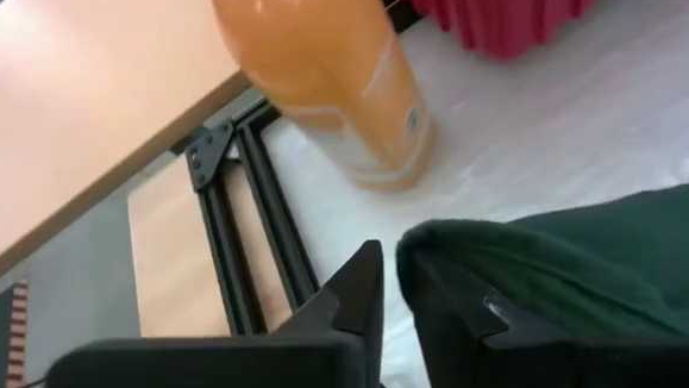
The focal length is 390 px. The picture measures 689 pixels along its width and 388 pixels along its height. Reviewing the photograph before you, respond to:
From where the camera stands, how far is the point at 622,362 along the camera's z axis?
3.4 cm

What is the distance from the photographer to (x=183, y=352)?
3.6 centimetres

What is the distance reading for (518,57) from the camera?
281 millimetres

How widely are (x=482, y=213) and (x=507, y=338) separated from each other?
20.8 cm

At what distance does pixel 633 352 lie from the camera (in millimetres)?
34

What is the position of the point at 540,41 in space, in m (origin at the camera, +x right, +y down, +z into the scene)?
(0.136, -0.106, 0.260)

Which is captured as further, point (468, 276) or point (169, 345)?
point (468, 276)

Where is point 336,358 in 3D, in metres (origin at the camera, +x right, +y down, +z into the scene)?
(-0.001, 0.015, 0.035)

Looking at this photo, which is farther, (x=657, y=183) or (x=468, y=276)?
(x=657, y=183)

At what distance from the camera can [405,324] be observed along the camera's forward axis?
9.72 inches

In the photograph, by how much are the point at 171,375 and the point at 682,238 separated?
0.824 ft

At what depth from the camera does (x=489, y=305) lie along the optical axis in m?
0.067

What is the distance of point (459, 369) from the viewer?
0.063 meters

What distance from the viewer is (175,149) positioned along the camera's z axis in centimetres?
39.4

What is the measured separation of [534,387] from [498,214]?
0.727 ft

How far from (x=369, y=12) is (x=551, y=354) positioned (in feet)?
0.565

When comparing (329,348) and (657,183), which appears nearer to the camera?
(329,348)

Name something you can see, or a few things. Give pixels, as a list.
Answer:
- green garment [444, 248]
